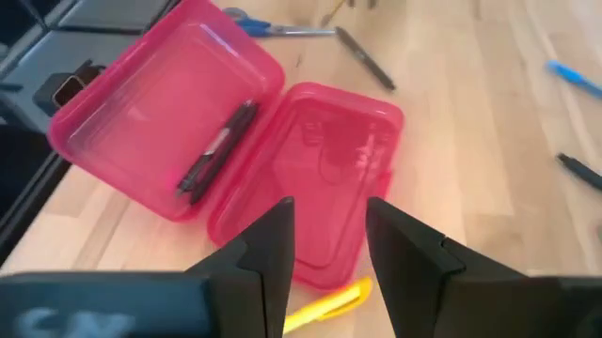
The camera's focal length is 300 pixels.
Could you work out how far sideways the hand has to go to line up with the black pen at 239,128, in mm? Estimate: 79 millimetres left.
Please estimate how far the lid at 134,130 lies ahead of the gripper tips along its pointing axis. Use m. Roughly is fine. Looks like 0.18 metres.
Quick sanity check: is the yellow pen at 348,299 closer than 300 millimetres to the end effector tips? Yes.
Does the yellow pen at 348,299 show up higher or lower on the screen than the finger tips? In the photo, the yellow pen at 348,299 appears lower than the finger tips.
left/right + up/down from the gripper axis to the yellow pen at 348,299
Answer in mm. It's 27 millimetres right and 124 millimetres down in the gripper's frame.
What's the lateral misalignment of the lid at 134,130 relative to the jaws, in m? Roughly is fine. From here, 0.17 metres left.
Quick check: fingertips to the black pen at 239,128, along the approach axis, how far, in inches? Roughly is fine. About 9 inches, forward only.
